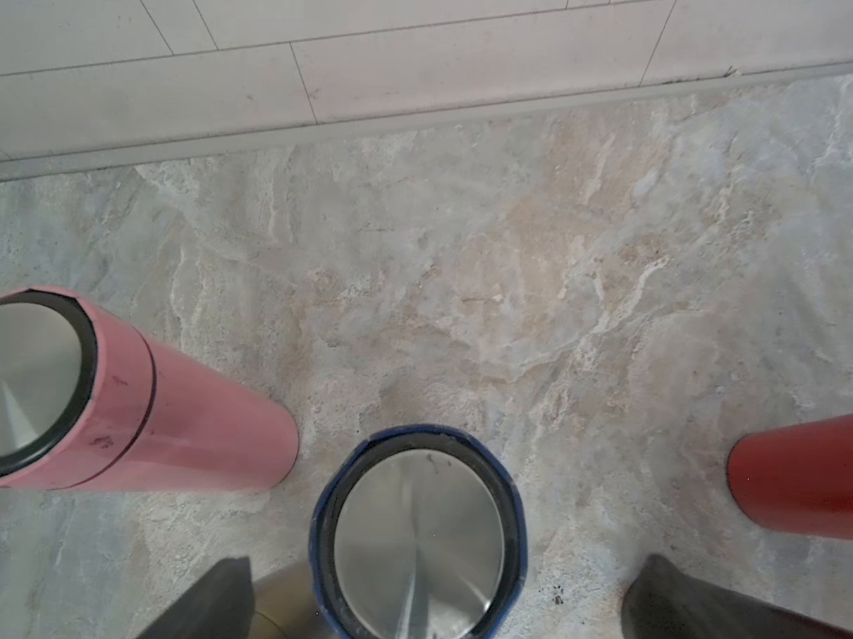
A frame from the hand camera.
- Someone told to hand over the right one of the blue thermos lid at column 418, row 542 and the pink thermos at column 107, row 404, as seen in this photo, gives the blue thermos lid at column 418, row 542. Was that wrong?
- No.
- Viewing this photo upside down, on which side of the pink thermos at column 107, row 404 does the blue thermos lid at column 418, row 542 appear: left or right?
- Left.
